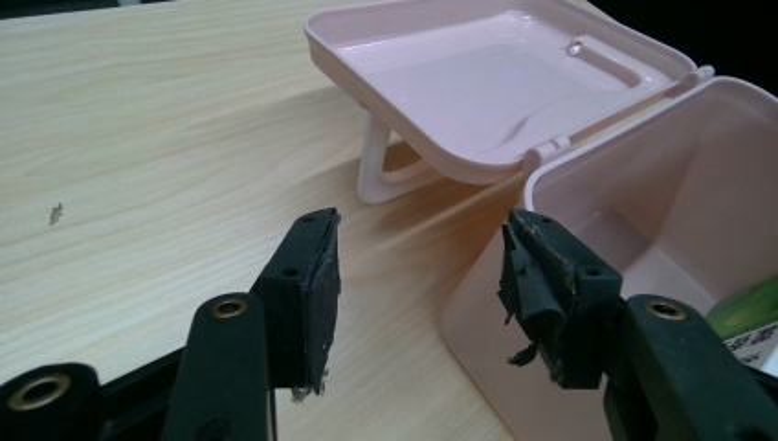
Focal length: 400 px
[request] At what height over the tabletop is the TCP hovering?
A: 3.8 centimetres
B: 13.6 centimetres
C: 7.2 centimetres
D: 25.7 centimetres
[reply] B
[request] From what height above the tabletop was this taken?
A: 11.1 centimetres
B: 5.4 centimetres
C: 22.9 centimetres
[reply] C
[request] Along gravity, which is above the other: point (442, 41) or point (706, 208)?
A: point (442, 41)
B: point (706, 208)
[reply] A
